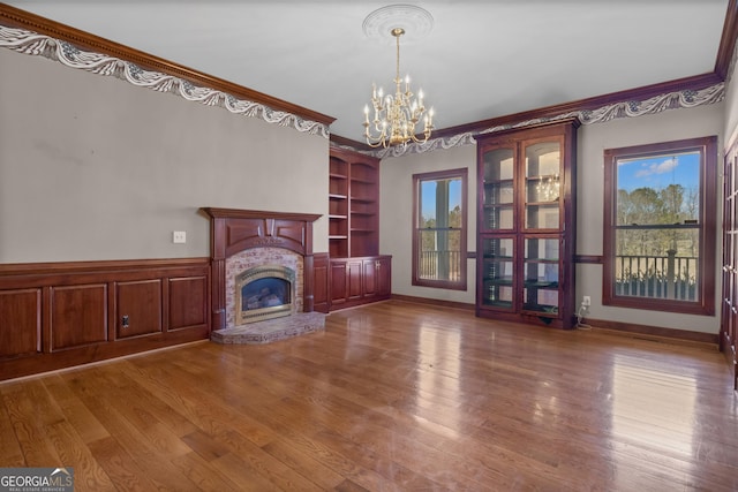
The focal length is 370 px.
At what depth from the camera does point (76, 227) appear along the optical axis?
336cm

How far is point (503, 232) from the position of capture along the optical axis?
5375 mm

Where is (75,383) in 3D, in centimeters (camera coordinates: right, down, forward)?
(-238, 111, 302)

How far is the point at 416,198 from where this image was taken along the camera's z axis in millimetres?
6762

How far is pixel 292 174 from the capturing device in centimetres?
526

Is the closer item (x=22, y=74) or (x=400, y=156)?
(x=22, y=74)

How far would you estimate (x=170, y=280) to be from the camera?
156 inches

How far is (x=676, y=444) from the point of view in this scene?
213cm

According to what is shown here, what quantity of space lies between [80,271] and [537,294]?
527cm

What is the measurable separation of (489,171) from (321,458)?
473cm

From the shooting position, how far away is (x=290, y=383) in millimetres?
3012

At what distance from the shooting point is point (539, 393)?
2811mm

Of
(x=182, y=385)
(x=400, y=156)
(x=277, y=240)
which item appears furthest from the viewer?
(x=400, y=156)

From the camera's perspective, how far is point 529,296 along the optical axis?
5.18 metres

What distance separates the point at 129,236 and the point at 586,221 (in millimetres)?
5446

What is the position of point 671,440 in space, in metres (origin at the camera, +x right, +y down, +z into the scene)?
(1.77, 1.14, 2.17)

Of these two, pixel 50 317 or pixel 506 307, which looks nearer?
pixel 50 317

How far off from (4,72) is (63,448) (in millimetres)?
2996

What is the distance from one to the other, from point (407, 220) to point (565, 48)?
3.81 m

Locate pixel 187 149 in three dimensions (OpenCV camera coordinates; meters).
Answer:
(-2.02, -1.08, 4.12)

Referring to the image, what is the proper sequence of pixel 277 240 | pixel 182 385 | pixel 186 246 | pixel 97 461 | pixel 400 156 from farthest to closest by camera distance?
1. pixel 400 156
2. pixel 277 240
3. pixel 186 246
4. pixel 182 385
5. pixel 97 461

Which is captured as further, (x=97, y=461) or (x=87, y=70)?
(x=87, y=70)

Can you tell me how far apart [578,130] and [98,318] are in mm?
5995
